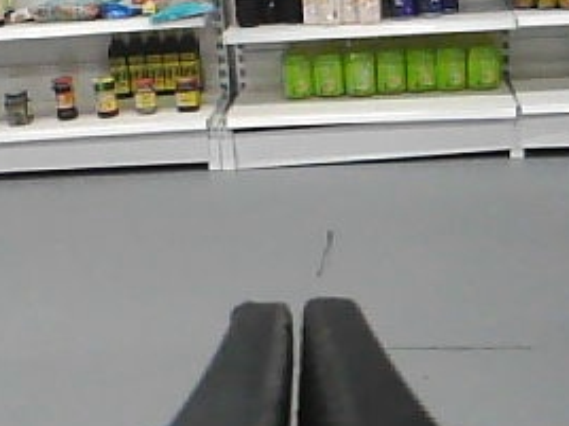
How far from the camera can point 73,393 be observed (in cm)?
201.3

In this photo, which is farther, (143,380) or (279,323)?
(143,380)

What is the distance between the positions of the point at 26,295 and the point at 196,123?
928 mm

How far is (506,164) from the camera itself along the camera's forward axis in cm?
304.9

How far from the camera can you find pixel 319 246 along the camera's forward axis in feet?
8.508

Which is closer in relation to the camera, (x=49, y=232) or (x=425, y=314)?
(x=425, y=314)

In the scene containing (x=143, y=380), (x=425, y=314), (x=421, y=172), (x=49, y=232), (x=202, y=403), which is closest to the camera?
(x=202, y=403)

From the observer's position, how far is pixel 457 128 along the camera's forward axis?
3085 millimetres

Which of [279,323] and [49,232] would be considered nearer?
[279,323]

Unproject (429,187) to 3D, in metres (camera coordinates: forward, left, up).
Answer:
(2.912, -0.404, 0.071)

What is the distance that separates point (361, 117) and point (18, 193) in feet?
3.439

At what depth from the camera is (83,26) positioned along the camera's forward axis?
123.64 inches

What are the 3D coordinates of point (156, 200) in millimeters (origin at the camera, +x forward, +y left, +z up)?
(2985, 364, 36)

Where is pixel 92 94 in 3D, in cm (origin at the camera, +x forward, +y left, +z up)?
(347.9, 64.0, 39.6)

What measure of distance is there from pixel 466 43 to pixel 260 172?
755mm

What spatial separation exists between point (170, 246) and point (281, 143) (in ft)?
2.086

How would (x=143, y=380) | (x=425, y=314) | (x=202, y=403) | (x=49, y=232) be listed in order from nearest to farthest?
(x=202, y=403), (x=143, y=380), (x=425, y=314), (x=49, y=232)

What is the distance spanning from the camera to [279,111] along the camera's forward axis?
3225 mm

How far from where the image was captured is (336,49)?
127.59 inches

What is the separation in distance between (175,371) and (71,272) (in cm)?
59.9

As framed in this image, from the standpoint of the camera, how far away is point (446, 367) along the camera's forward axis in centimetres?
199.6

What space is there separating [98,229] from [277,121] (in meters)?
0.659

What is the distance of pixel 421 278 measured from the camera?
93.30 inches
